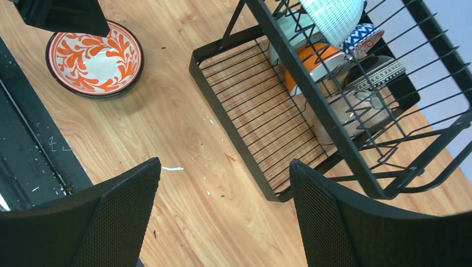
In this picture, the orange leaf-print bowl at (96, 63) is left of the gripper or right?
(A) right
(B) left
B
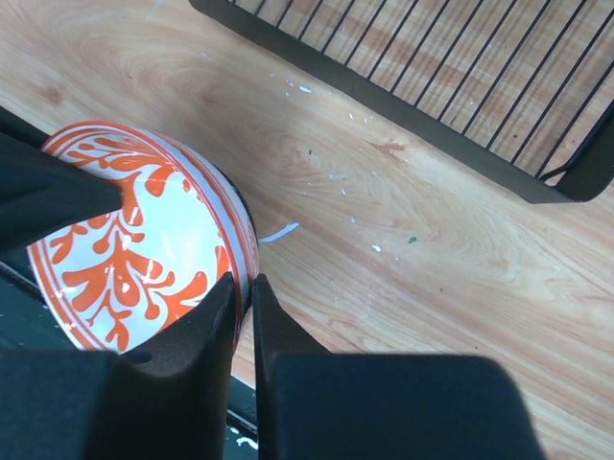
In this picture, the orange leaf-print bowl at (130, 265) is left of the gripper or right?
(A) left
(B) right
A
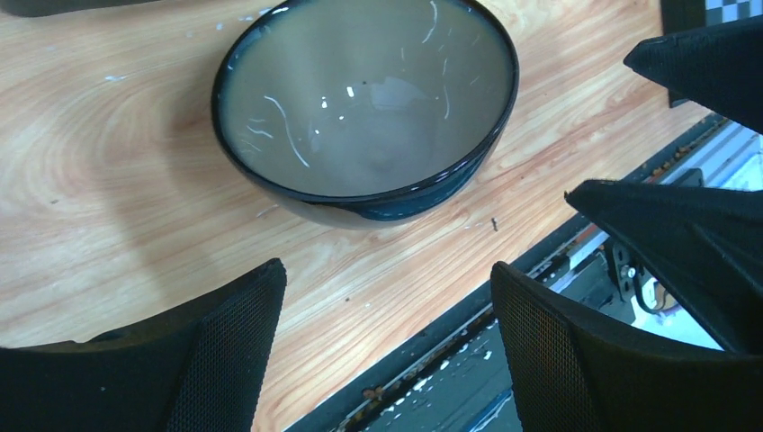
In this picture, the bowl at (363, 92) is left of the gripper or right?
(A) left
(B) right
A
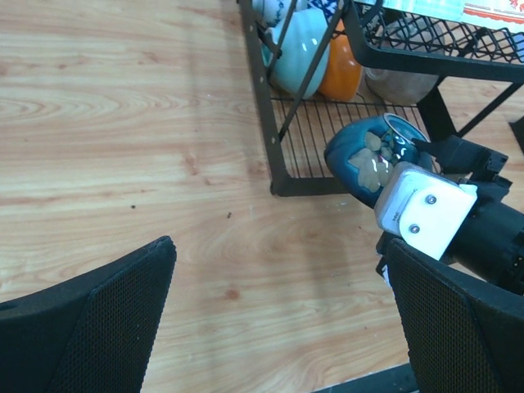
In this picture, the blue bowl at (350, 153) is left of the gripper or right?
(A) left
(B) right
B
